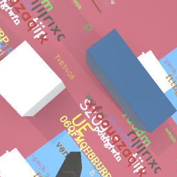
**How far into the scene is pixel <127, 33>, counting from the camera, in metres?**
0.245 metres

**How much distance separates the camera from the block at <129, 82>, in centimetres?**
19.2 centimetres

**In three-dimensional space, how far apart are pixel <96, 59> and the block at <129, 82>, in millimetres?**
37 millimetres

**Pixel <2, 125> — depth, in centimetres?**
22.8 centimetres

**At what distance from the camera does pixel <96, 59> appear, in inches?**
7.6 inches

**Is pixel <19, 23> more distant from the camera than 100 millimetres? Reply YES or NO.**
YES

